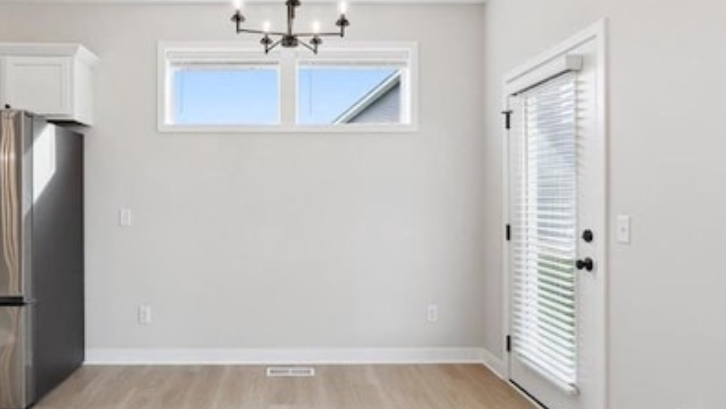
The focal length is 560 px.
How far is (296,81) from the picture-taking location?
4364 millimetres

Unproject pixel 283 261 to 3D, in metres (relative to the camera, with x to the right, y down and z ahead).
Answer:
(-0.64, 0.44, 4.32)

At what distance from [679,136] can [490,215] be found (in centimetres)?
207

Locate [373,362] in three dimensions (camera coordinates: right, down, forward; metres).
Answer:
(0.06, 1.22, 4.38)

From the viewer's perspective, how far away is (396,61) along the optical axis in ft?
14.8

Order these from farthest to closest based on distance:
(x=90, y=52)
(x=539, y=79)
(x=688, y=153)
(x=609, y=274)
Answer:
1. (x=90, y=52)
2. (x=539, y=79)
3. (x=609, y=274)
4. (x=688, y=153)

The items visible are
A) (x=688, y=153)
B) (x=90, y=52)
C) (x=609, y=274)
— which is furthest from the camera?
(x=90, y=52)

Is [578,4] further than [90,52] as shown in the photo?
No

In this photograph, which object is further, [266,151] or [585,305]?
[266,151]

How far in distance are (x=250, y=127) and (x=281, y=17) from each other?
2.95ft

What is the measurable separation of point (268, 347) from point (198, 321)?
0.58 meters

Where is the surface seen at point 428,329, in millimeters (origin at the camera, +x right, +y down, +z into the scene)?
(486, 974, 4463)

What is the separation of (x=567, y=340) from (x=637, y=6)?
1703 mm

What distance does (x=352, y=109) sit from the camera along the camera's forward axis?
449 cm

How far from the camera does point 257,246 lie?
429 cm

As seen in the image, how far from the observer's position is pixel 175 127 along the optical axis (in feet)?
13.7

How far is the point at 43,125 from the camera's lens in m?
3.36

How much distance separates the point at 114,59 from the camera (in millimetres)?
4121

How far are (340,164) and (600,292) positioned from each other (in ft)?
7.01

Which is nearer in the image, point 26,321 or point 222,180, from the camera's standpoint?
point 26,321

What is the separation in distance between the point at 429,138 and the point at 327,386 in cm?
202

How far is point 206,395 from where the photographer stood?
3.54m

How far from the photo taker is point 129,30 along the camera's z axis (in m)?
4.14
